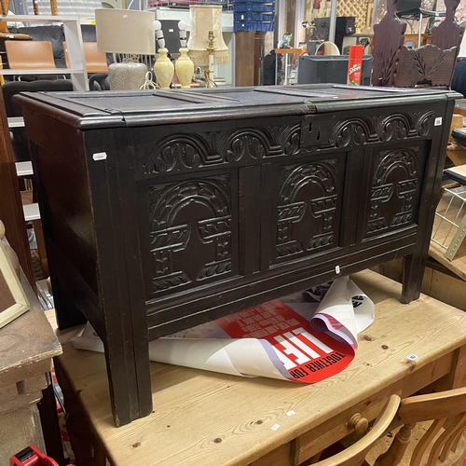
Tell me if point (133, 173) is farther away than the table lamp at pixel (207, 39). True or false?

false

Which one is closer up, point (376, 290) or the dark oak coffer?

the dark oak coffer

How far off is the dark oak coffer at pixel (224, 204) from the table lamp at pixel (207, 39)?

2.26 metres

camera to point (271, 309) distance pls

2.51 metres

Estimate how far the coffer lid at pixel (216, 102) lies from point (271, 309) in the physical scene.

0.84 metres

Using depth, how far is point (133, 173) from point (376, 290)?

1.19 metres

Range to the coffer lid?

1.99 metres

